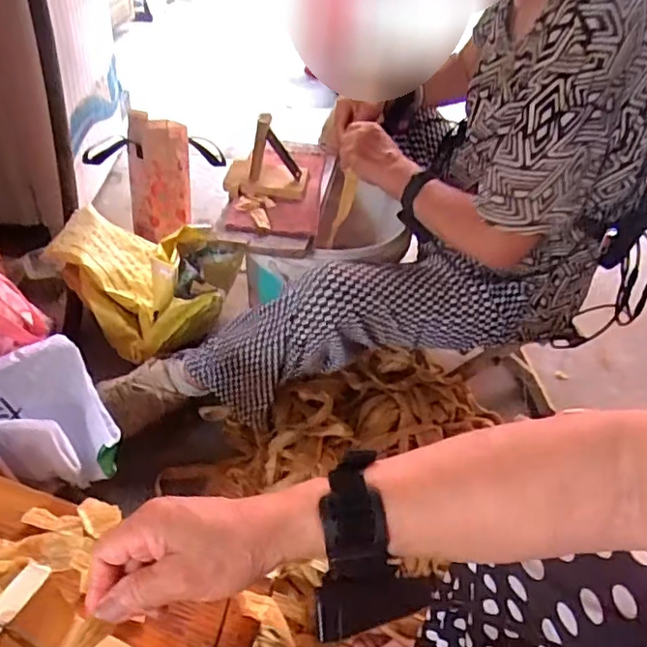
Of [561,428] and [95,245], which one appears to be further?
[95,245]

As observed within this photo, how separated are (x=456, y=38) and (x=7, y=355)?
39.01 inches

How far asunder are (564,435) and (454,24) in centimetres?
95.5

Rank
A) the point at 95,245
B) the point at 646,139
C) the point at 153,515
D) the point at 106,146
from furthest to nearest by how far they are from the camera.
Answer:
the point at 106,146 > the point at 95,245 > the point at 646,139 > the point at 153,515

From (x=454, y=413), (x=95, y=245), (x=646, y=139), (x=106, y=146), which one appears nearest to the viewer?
(x=646, y=139)

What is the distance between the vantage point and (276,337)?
0.838 meters

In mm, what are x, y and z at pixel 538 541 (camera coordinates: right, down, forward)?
(126, 129, 352)

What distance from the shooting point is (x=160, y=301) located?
1033 mm

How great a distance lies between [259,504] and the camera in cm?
34.8

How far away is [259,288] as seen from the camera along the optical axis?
44.84 inches

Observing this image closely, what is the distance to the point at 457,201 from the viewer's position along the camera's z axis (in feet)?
2.800

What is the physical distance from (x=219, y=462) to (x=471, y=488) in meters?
0.727

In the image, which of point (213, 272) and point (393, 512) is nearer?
point (393, 512)

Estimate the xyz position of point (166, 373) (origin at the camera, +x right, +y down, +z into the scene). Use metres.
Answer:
(-0.265, 0.086, 0.982)

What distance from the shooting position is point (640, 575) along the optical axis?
40.7 cm

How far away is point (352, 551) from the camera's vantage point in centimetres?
34.6

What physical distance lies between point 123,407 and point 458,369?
1.993 feet

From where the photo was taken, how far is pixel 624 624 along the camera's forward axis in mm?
398

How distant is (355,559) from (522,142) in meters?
0.574

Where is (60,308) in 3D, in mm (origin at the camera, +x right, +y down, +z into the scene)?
(-574, -30, 1264)

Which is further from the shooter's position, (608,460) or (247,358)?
(247,358)

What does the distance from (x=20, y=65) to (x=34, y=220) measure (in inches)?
13.46

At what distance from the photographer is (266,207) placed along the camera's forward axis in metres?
1.015
